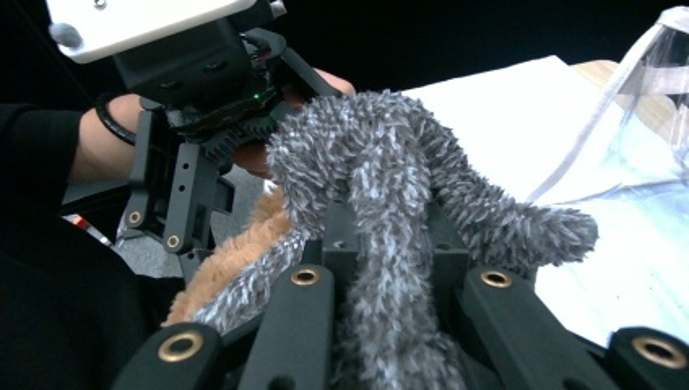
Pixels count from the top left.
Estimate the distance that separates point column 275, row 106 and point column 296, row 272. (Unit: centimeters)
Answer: 10.7 cm
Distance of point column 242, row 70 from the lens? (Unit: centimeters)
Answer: 15.1 cm
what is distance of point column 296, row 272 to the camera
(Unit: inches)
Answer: 2.8 in
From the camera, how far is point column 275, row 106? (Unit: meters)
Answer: 0.160 m
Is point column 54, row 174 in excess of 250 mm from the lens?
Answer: yes
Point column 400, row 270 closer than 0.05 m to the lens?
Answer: no
